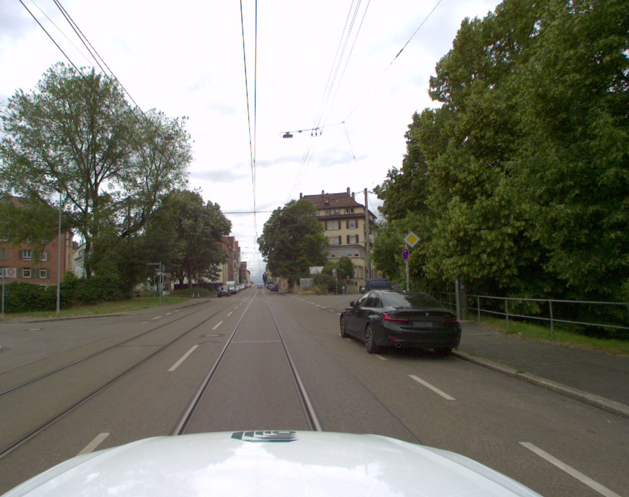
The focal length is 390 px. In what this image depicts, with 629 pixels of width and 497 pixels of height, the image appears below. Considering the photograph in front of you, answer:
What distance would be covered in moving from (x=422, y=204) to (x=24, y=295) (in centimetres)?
2693

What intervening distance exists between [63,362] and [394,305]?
7214mm

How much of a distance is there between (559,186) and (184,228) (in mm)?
49568

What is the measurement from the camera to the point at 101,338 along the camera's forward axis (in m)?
11.3

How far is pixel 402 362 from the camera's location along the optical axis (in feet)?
26.2

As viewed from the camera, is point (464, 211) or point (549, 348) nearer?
point (549, 348)

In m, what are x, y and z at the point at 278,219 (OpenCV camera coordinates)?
(-7.37, -5.21, 74.22)

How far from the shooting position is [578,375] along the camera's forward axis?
665cm

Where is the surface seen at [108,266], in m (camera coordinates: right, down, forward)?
(-16.05, 1.37, 28.39)

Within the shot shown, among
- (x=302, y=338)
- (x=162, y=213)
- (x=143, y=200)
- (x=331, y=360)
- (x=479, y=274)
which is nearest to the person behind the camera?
(x=331, y=360)

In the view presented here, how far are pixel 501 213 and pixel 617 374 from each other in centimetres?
826

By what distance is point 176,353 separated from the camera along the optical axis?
842 cm

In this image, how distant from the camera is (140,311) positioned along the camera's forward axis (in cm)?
2320

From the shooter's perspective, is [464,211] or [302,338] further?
[464,211]

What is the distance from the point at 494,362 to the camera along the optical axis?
25.7 feet

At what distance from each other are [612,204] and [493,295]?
8.28 metres

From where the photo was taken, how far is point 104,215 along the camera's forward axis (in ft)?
88.0

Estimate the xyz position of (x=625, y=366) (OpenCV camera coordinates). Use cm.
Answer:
(487, 190, 698)

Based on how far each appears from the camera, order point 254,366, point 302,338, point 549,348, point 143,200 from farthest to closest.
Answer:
point 143,200 > point 302,338 > point 549,348 > point 254,366

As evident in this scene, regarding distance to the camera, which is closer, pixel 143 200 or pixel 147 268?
pixel 143 200

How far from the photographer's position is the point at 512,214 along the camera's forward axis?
13.8m

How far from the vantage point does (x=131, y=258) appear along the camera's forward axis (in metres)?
30.9

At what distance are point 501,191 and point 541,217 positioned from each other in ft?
3.79
